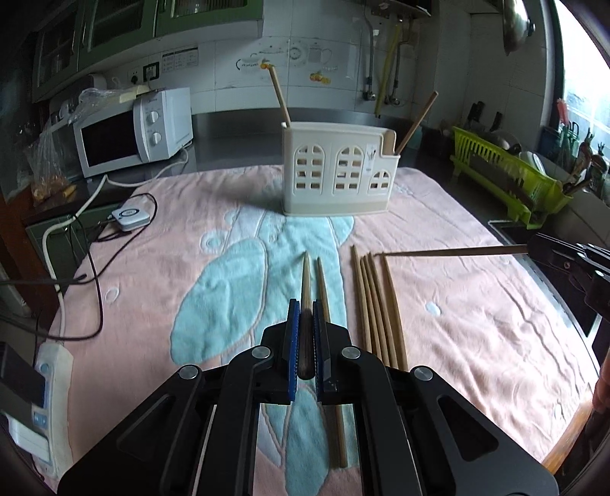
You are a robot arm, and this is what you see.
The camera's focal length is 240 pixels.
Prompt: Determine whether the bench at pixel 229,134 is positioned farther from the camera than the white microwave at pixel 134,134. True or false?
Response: True.

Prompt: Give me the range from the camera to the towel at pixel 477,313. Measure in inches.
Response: 9.3

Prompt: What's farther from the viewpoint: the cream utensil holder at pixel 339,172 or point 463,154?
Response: point 463,154

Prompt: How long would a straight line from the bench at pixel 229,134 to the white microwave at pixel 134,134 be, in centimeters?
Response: 47.6

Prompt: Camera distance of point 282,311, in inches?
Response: 9.5

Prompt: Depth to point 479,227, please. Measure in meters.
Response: 0.404

